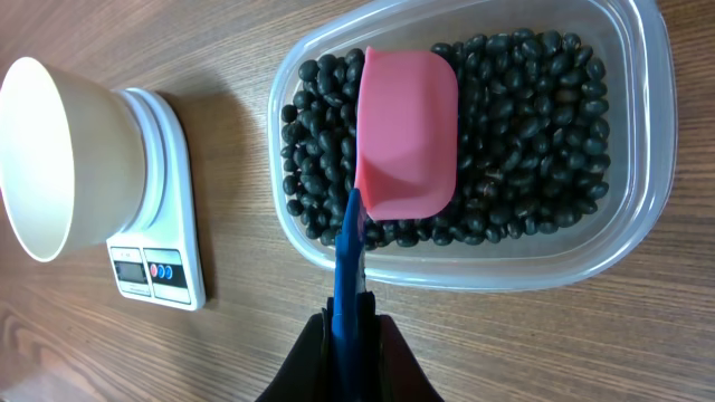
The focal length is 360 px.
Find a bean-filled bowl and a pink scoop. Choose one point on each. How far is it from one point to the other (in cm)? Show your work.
Bean-filled bowl: at (550, 258), depth ≈ 12.9 cm
Pink scoop: at (406, 176), depth ≈ 13.2 cm
Difference across the image ≈ 5.9 cm
Depth difference = 13.2 - 12.9 = 0.3 cm
Total distance = √(difference across the image² + depth difference²) = √(5.9² + 0.3²) = 5.9 cm
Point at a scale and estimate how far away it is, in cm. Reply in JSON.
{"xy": [152, 247], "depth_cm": 35.8}
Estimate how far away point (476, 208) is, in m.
0.166
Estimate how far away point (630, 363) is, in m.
0.174
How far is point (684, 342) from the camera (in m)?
0.162
